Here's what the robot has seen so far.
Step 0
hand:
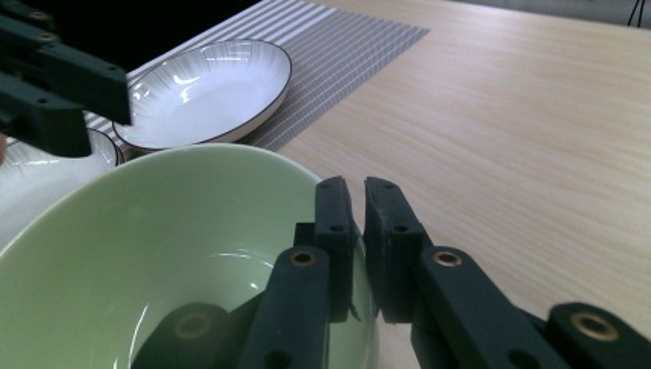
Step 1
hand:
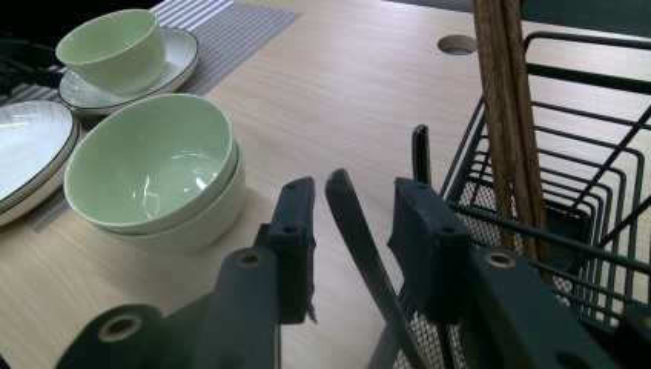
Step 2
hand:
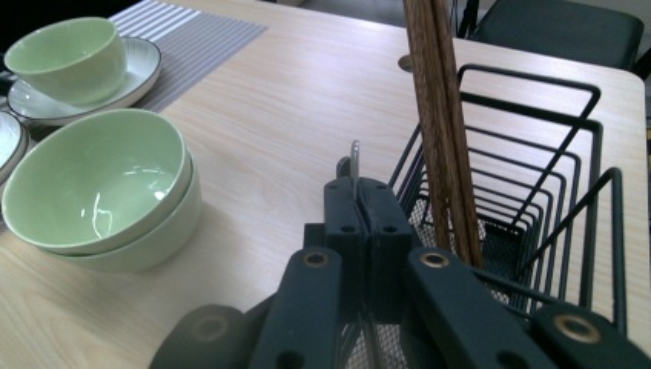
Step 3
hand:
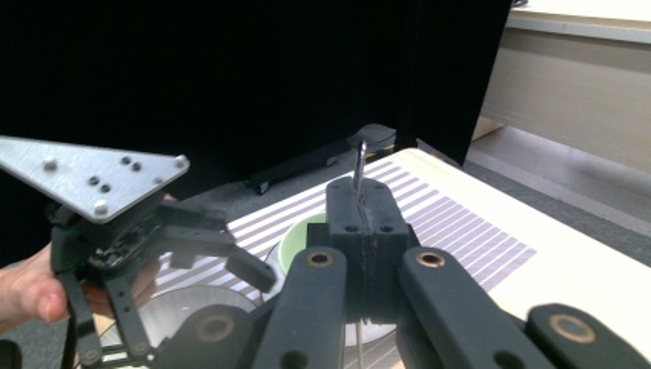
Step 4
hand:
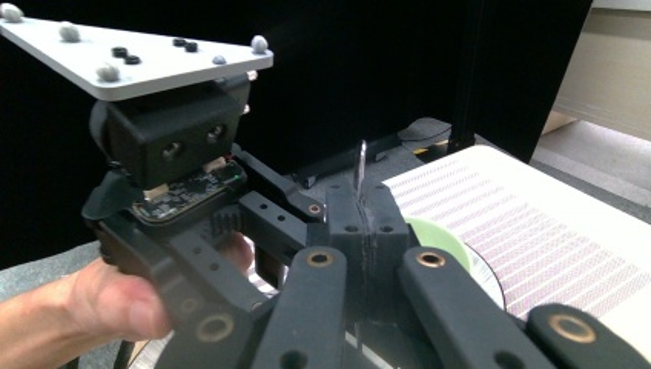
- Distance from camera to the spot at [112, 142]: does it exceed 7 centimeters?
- yes
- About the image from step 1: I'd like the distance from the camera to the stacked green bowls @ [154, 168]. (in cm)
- Close to 29.4 centimeters.
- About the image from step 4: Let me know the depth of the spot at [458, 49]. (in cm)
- It's 144.8 centimeters away.
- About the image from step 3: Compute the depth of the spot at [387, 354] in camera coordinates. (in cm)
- About 33.3 centimeters from the camera.
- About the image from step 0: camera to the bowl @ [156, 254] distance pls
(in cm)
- The bowl @ [156, 254] sits about 15.6 centimeters away.
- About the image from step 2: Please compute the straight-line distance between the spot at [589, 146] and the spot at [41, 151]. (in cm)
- About 47.9 centimeters.
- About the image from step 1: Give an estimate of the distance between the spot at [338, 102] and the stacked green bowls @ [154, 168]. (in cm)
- I get 20.3 centimeters.
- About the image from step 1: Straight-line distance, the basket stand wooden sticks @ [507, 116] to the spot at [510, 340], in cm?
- It comes to 14.6 centimeters.
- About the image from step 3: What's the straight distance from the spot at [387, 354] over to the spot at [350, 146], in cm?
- My estimate is 157.2 centimeters.
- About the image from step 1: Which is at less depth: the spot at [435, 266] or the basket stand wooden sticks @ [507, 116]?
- Going with the spot at [435, 266].
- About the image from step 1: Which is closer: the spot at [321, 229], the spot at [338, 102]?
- It looks like the spot at [321, 229] is nearer.
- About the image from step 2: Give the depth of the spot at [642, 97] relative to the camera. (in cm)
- It's about 36.6 centimeters away.
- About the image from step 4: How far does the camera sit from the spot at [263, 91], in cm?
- 124.5 centimeters from the camera.
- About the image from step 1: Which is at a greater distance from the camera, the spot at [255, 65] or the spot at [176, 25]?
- The spot at [176, 25], by depth.
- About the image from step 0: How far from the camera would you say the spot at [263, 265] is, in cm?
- About 18.1 centimeters.
